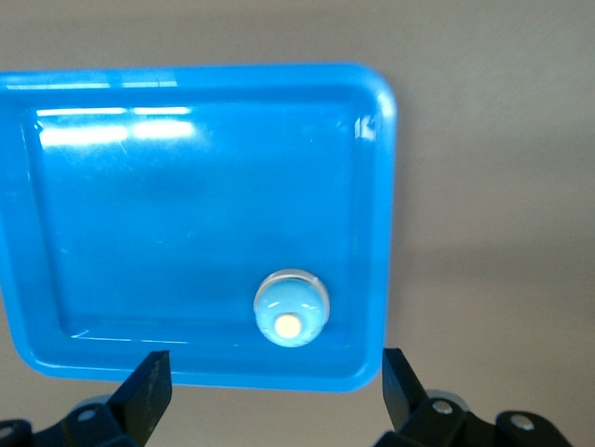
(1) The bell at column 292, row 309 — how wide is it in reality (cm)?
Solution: 6.4
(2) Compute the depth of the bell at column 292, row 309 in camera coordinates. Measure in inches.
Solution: 11.2
